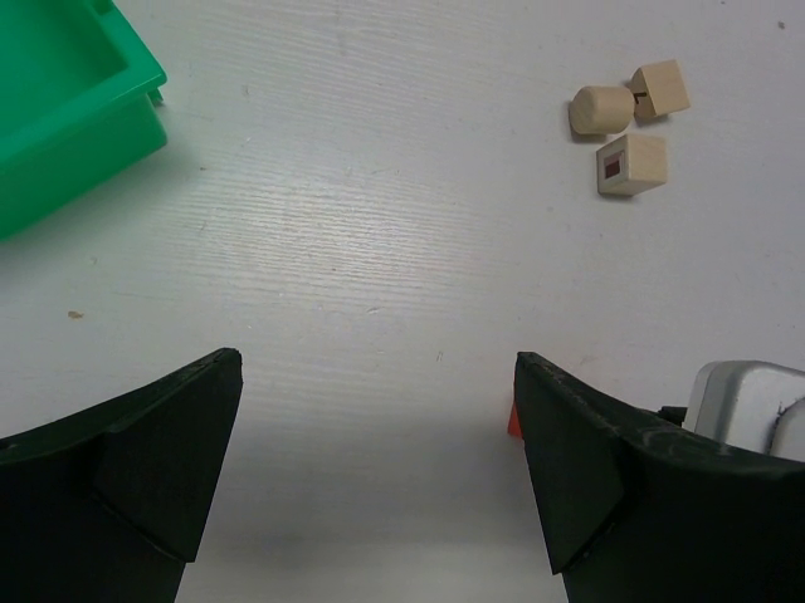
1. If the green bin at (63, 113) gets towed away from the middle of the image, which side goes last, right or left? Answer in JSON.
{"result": "right"}
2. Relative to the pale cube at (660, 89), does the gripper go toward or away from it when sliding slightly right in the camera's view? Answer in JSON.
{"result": "toward"}
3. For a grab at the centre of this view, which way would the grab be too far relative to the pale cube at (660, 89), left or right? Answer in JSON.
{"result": "left"}
